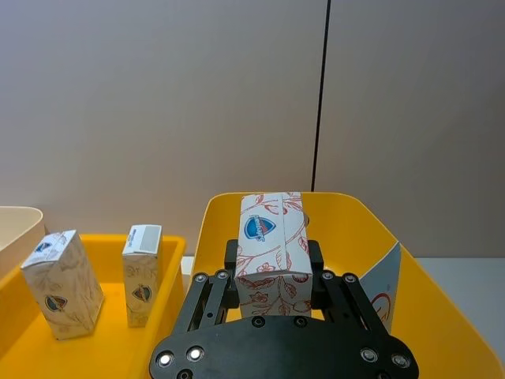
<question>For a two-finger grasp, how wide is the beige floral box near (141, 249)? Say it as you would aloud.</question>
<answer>Thirty-four millimetres.</answer>
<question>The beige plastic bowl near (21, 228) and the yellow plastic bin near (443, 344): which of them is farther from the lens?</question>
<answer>The beige plastic bowl.</answer>
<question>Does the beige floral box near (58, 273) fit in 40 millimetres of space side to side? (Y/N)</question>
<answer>N.</answer>
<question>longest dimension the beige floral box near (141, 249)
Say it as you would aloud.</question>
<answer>One hundred thirteen millimetres.</answer>
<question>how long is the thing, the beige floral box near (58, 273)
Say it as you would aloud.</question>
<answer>One hundred thirteen millimetres.</answer>
